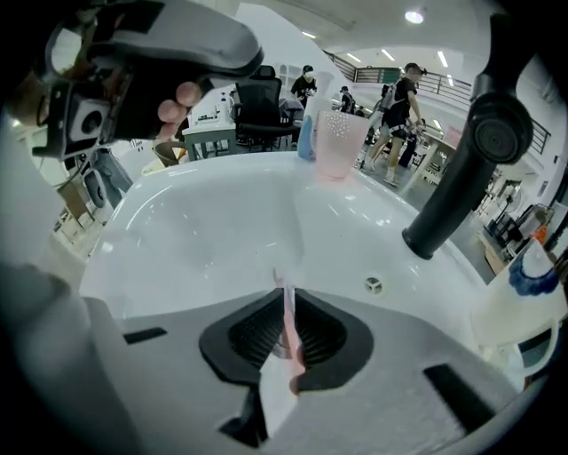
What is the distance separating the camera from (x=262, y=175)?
0.196m

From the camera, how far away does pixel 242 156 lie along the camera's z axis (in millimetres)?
240

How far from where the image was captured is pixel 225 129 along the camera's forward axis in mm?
826

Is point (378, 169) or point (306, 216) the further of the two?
point (378, 169)

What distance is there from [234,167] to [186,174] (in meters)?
0.081

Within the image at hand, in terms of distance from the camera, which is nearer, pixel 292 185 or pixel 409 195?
pixel 292 185

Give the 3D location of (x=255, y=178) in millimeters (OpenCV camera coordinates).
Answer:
(-47, -67, 192)

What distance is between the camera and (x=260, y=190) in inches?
6.85

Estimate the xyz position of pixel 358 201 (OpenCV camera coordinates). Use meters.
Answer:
(0.099, -0.029, 0.168)

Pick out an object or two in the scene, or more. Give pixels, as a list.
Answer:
- mostly hidden toothbrush (287, 331)

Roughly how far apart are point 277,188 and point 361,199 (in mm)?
119

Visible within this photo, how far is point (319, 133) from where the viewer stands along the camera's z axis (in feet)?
0.575

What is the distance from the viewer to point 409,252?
0.362 feet

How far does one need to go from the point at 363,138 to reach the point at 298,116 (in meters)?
2.001

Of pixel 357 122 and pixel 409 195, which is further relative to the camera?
pixel 409 195

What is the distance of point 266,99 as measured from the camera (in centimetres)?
113.7

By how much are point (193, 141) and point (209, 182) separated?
99.6 cm

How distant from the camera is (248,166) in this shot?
0.209 m
